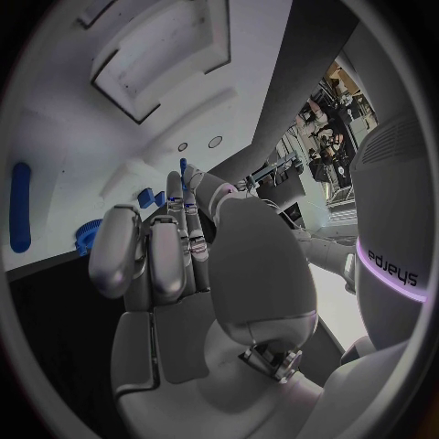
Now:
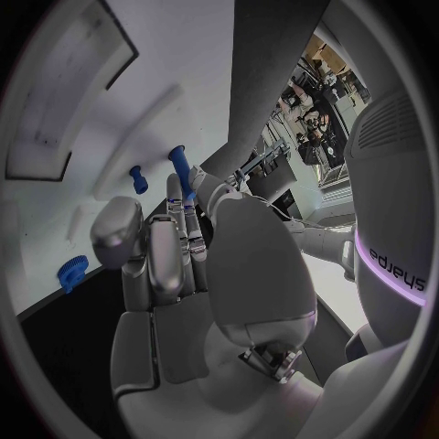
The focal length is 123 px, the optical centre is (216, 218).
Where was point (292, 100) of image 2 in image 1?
[307, 115]
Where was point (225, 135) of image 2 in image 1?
[251, 138]
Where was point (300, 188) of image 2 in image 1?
[308, 204]
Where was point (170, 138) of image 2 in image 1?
[214, 128]
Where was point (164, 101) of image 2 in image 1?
[221, 96]
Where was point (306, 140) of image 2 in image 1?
[318, 157]
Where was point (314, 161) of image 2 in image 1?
[324, 178]
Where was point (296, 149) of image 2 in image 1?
[307, 164]
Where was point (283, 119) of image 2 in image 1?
[297, 133]
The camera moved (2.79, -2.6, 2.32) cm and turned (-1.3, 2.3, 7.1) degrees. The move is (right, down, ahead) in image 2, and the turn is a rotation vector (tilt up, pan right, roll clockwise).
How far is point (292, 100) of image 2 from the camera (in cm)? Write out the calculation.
In image 1: (307, 115)
Lens distortion: too large to triangulate
Depth ≈ 172.6 cm
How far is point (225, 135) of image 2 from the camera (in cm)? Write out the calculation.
In image 1: (251, 138)
Lens distortion: too large to triangulate
Depth ≈ 19.7 cm
